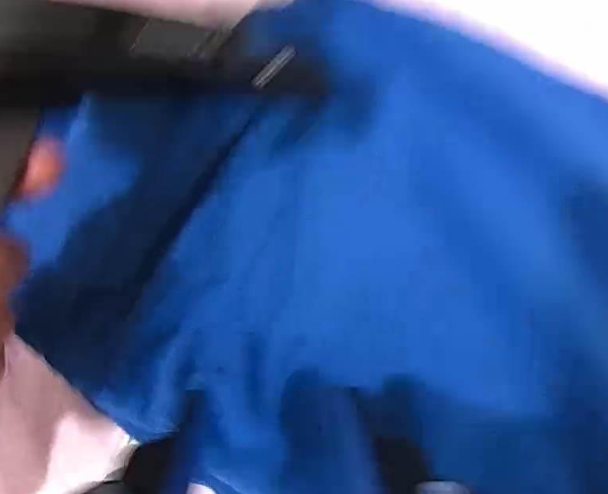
Along the camera's viewing axis, the pants at <439, 256> are sixteen centimetres out.
Comparing the point at <62, 48> and the point at <587, 451>, the smaller distance from the camera belongs to the point at <62, 48>.
When the point at <428, 412> and the point at <52, 107> are compared by camera distance, the farther is the point at <428, 412>.
With the point at <573, 251> set to zero depth, the point at <357, 64> sits at five centimetres.
The direct distance between the point at <587, 451> and the pants at <439, 256> works out to eight centimetres.
The depth at the point at <415, 225> is seventeen centimetres.
Between the point at <428, 412> and the point at <357, 64>, the distance is fourteen centimetres.
Measured point to point, the point at <52, 107> and the point at <415, 225> are twelve centimetres apart.
